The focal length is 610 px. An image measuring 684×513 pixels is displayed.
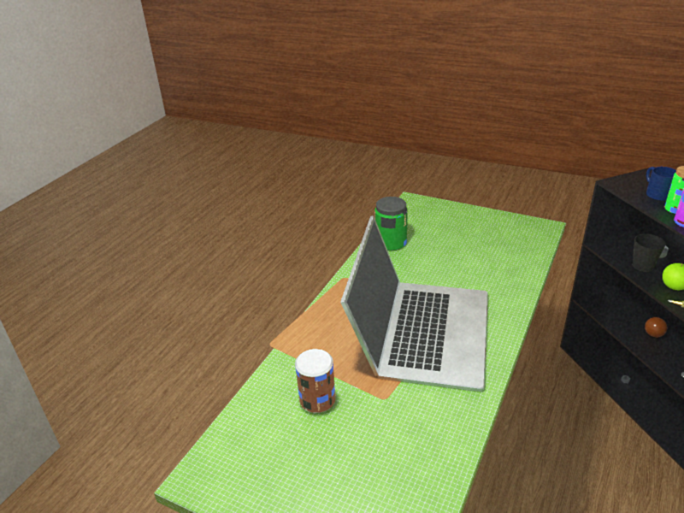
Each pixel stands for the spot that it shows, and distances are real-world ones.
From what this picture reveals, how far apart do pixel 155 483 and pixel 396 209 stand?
1193 mm

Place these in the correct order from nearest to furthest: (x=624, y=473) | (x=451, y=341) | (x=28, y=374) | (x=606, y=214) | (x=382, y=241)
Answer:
(x=451, y=341) < (x=382, y=241) < (x=624, y=473) < (x=606, y=214) < (x=28, y=374)

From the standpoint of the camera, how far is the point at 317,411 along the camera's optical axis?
3.966ft

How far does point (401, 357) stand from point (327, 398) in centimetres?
20.5

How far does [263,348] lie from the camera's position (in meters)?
2.473

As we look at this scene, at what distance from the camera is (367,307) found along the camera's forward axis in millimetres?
1291

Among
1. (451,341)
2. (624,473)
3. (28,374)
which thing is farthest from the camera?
(28,374)

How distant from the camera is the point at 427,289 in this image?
1.509 m

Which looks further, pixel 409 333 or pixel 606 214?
pixel 606 214

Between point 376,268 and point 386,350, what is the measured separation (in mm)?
188

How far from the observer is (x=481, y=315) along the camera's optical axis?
55.94 inches

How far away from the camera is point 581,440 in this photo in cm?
203.6

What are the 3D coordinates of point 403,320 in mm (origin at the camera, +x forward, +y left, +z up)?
(1418, -144, -148)

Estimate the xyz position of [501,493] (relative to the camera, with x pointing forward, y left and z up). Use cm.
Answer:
(188.7, -49.3, -73.4)

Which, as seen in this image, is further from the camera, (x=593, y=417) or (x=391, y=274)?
(x=593, y=417)

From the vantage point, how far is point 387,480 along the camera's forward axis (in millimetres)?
1083

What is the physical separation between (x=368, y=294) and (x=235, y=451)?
41.7cm

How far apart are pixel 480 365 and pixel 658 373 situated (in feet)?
3.191

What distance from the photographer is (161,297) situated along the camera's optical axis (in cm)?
278.3

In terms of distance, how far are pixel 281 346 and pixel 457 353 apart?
1.285 feet

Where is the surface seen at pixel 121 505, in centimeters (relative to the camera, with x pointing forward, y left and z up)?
(190.9, 68.9, -78.0)

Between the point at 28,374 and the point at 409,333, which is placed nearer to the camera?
the point at 409,333

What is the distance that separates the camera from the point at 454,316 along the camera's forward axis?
4.659ft
